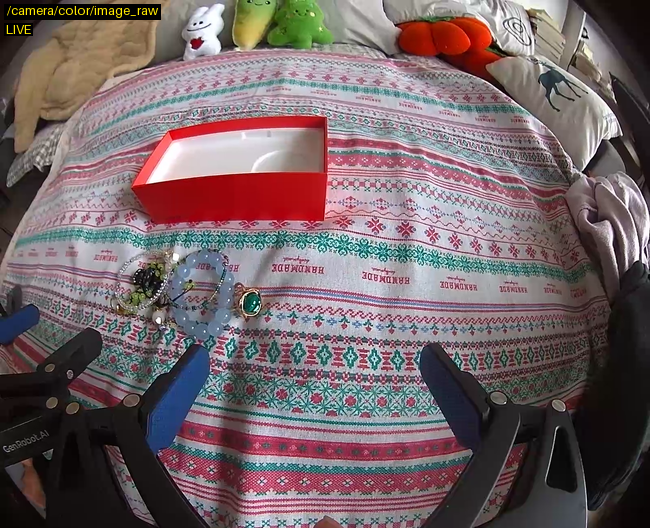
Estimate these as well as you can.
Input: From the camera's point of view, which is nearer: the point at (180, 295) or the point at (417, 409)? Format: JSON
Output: {"result": "point at (417, 409)"}
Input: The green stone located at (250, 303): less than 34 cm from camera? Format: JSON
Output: {"result": true}
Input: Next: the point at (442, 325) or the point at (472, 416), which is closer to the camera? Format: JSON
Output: {"result": "point at (472, 416)"}
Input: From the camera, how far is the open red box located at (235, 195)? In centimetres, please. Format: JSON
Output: {"result_cm": 19}
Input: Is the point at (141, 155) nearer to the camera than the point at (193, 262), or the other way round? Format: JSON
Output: {"result": "point at (193, 262)"}
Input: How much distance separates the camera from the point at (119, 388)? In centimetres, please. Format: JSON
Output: {"result_cm": 14}
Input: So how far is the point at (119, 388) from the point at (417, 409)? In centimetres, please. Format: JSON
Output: {"result_cm": 23}
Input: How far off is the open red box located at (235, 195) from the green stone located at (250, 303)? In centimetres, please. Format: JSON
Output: {"result_cm": 9}
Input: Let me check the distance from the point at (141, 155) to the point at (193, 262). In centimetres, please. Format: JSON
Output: {"result_cm": 22}
